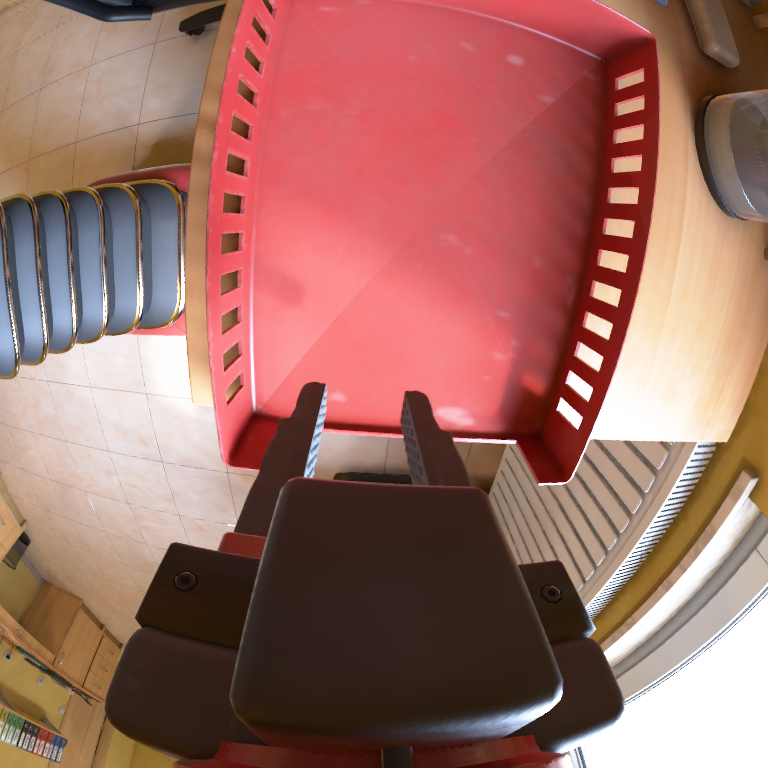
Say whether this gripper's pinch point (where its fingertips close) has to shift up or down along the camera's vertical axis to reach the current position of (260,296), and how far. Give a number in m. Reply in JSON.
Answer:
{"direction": "up", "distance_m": 0.070}

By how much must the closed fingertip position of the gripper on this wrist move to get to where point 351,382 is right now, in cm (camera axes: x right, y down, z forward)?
(-1.5, -1.0, 9.3)

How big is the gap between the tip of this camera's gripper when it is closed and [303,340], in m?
0.099

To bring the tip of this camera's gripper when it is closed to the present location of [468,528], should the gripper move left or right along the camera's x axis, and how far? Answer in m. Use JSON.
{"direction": "right", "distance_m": 0.020}

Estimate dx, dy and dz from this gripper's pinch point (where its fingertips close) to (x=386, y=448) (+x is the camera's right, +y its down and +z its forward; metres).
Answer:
(0.018, 0.216, 1.043)

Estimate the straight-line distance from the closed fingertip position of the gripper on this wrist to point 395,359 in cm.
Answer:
9.2

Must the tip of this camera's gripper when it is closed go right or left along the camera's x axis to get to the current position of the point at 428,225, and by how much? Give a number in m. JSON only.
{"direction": "right", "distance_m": 0.039}

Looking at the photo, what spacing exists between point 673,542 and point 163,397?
1.502 m

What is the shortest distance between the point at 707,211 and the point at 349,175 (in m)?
0.333

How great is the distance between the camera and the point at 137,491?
1281mm

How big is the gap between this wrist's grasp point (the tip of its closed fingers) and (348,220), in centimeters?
12.4

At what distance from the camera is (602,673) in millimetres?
36

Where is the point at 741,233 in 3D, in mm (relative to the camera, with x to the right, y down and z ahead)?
(383, -161, 210)

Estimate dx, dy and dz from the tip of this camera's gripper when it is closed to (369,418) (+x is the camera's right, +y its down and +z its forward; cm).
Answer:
(-0.2, 1.8, 10.6)

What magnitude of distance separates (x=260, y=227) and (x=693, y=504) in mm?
751

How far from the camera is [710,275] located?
0.232 m

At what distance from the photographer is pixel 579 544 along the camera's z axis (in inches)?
24.76

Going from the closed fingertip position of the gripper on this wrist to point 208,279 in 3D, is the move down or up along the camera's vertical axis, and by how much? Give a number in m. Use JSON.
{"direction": "up", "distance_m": 0.064}

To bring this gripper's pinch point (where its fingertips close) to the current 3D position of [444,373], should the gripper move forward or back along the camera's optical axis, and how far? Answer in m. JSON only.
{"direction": "forward", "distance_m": 0.093}

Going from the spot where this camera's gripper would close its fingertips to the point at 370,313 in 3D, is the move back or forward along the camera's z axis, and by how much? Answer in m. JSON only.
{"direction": "forward", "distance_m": 0.071}
